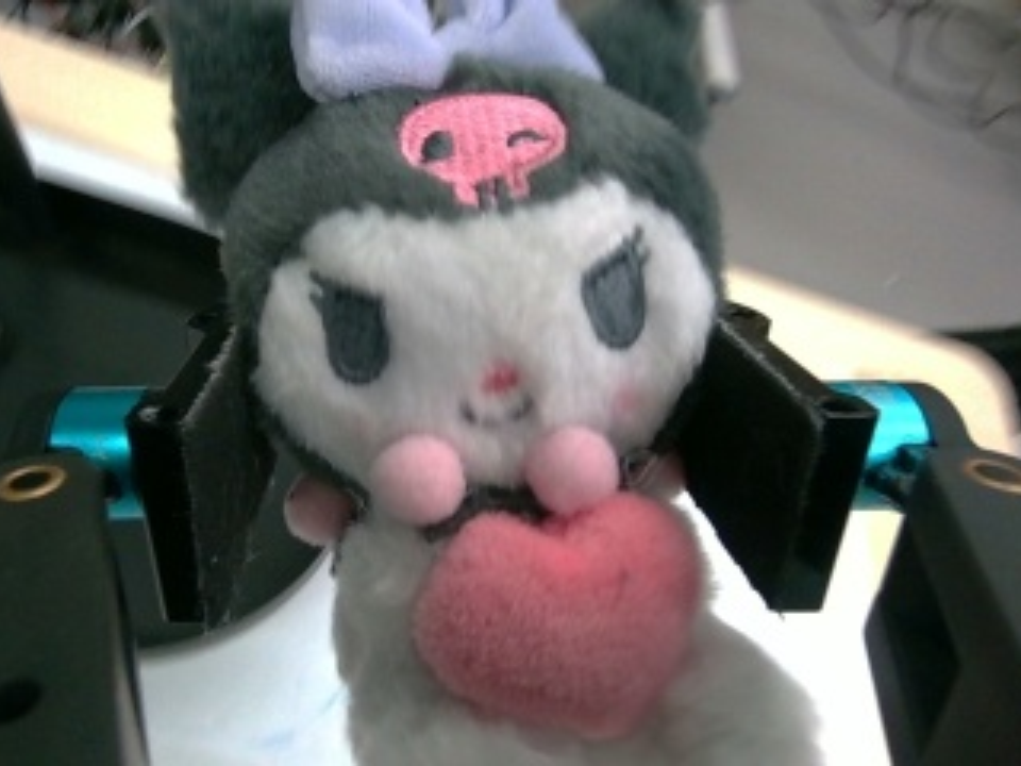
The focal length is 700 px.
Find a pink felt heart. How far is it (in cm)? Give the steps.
Position in the image: (556, 601)
Endpoints: (431, 572), (688, 636)
Size in the image = √((688 - 431)² + (636 - 572)²) = 265 px
Physical size ≈ 2.9 cm
Depth = focal length · physical size / size in the image = 700 · 2.9 / 265 = 7.7 cm
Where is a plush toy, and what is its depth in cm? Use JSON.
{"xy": [454, 196], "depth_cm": 8.4}
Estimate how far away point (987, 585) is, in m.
0.058
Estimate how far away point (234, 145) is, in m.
0.102
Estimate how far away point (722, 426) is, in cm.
9.3
